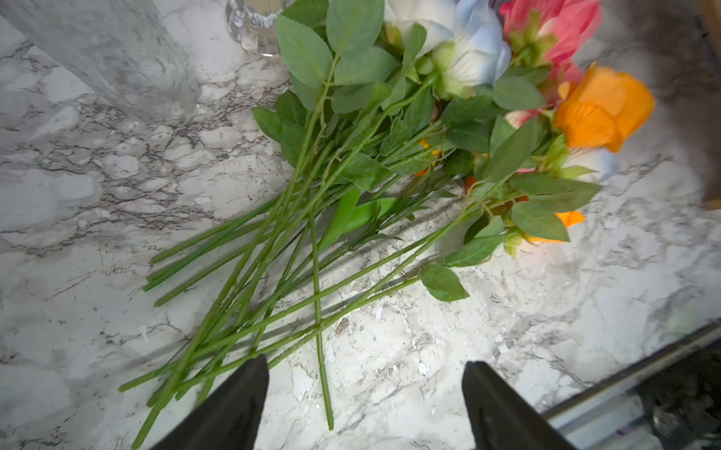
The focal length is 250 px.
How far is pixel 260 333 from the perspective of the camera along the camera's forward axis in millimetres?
244

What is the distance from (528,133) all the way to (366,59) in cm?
14.7

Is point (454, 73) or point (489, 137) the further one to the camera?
point (489, 137)

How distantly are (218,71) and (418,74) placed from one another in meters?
0.220

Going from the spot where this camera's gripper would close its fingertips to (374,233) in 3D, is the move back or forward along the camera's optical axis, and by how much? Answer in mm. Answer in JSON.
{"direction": "forward", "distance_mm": 177}

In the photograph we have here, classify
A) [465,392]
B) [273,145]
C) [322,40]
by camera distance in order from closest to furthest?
[465,392], [322,40], [273,145]

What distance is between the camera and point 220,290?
24.7 centimetres

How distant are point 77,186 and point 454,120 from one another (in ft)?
1.217

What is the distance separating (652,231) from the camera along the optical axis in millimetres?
345

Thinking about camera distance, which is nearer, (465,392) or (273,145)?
(465,392)

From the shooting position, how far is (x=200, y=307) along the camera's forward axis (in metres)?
0.242

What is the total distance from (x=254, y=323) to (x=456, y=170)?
9.77 inches

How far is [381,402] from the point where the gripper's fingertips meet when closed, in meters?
0.198

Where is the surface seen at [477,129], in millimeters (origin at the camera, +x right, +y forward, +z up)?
(112, 249, 93)

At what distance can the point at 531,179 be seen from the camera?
24.8 cm

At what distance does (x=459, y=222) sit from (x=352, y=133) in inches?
6.02

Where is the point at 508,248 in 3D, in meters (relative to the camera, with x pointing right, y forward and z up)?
(0.161, 0.281, -0.020)

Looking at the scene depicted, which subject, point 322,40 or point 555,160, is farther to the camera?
point 555,160

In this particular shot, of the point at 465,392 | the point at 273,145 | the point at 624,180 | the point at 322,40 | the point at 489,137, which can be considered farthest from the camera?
the point at 624,180

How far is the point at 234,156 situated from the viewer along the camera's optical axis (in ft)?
0.882

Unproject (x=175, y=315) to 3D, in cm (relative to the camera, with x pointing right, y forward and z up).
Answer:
(-17.8, 23.8, -7.6)

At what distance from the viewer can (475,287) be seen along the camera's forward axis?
0.292m

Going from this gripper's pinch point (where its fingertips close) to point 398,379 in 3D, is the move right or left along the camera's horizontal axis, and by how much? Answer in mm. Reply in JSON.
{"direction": "right", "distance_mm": 35}

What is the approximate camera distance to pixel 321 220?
0.875ft

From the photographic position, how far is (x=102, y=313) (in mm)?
228

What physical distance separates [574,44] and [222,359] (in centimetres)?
42.9

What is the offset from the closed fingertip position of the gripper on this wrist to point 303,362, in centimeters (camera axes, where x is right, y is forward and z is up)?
(-6.0, 15.4, -7.3)
